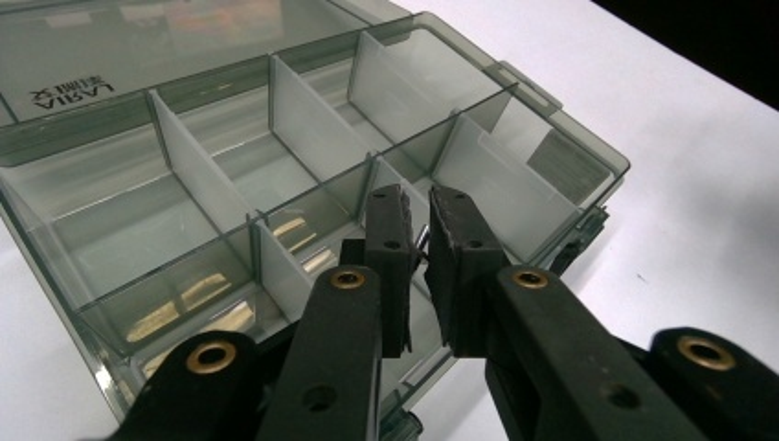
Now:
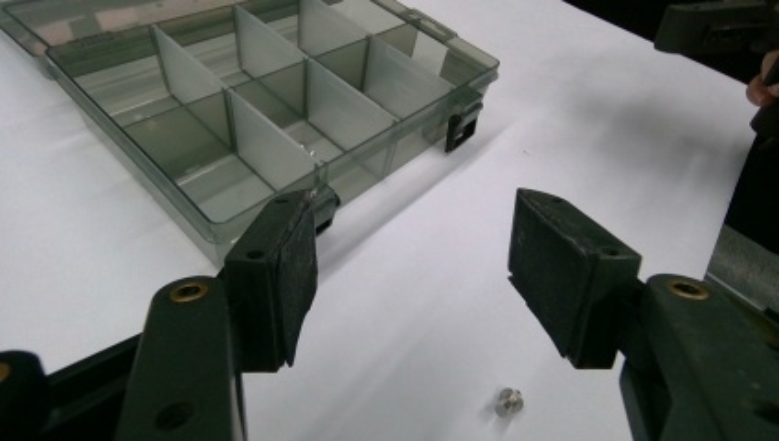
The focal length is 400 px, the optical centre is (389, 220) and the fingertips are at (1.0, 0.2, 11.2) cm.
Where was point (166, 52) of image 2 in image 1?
[167, 127]
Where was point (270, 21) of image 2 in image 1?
[316, 68]
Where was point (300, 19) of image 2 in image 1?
[355, 65]
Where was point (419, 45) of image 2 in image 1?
[508, 114]
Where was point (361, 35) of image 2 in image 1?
[442, 107]
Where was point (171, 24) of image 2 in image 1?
[178, 86]
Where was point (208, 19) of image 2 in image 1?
[232, 75]
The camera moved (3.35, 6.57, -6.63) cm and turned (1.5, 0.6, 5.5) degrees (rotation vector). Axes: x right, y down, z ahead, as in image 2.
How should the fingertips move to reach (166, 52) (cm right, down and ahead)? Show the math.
In image 1: (167, 127)
Lens distortion: small
Corrected for the turn = (167, 127) rotated by (-1.5, -0.6, -5.5) degrees = (155, 159)
Shift in y = 159 - 52 = 107 px
Pixels from centre = 159 - 220 = -61 px
Depth = (focal length × move down - pixels from centre × move ahead) / shift = (400 × 6.57 - (-61) × (-6.63)) / 107 = (2628 - 404.43) / 107 = 2223.57 / 107 = 20.8 cm
Right of the camera ≈ -11.7 cm
Down from the camera ≈ -8.9 cm
Offset = (right, down, depth) - fingertips = (-11.7, -8.9, 20.8) - (1.0, 0.2, 11.2) = (-12.7, -9.1, 9.6) cm
Is that point where the fingertips would close? no
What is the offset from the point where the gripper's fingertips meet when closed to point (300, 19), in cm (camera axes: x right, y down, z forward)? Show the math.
In image 1: (355, 65)
Lens distortion: small
Corrected for the turn = (355, 65) rotated by (-1.5, -0.6, -5.5) degrees = (337, 81)
Shift in y = 81 - 19 = 62 px
Pixels from centre = 81 - 220 = -139 px
Depth = (focal length × move down - pixels from centre × move ahead) / shift = (400 × 6.57 - (-139) × (-6.63)) / 62 = (2628 - 921.57) / 62 = 1706.43 / 62 = 27.5 cm
Right of the camera = (x - centre x) × depth / focal length = (300 - 389) × 27.5 / 400 = -6.1 cm
Down from the camera = (y - centre y) × depth / focal length = (19 - 220) × 27.5 / 400 = -13.8 cm
Offset = (right, down, depth) - fingertips = (-6.1, -13.8, 27.5) - (1.0, 0.2, 11.2) = (-7.1, -14.0, 16.3) cm
Is that point where the fingertips would close? no
